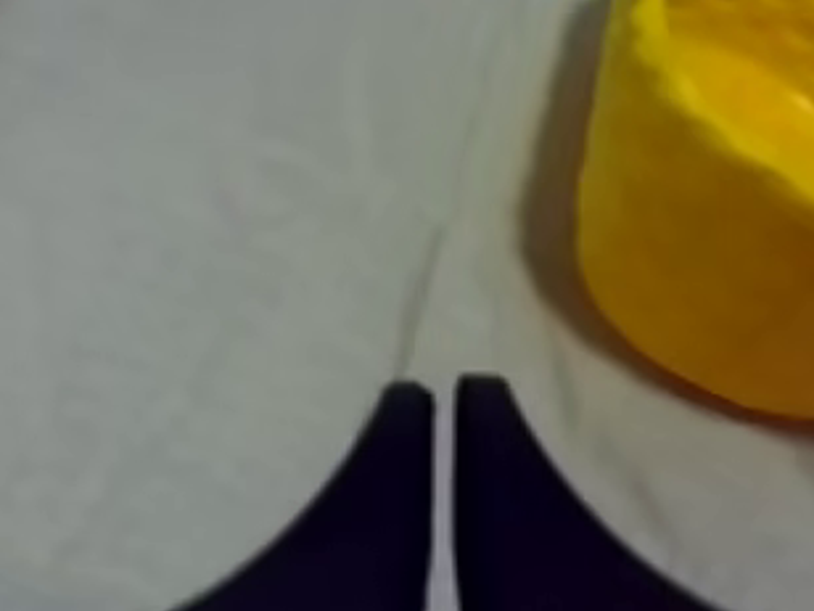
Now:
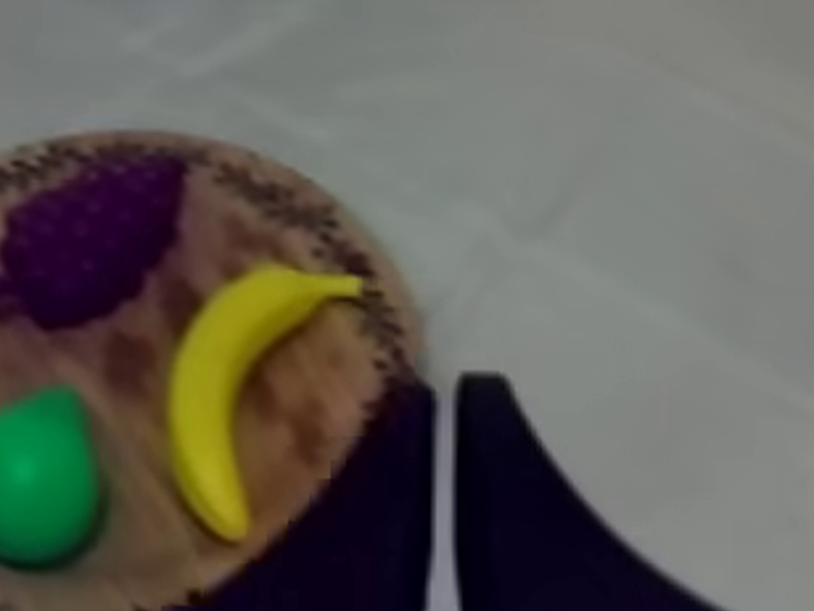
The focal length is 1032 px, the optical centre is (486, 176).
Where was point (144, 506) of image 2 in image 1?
out of view
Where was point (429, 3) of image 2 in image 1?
out of view
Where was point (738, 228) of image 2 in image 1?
out of view
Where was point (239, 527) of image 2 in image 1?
out of view
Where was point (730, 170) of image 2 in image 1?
out of view
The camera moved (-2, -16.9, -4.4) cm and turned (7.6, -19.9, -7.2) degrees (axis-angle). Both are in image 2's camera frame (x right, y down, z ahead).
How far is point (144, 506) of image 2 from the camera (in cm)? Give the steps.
Same point in image 1: out of view, so can't triangulate
Depth: about 39.7 cm
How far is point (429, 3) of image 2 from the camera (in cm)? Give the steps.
Same point in image 1: out of view, so can't triangulate
Depth: about 69.1 cm
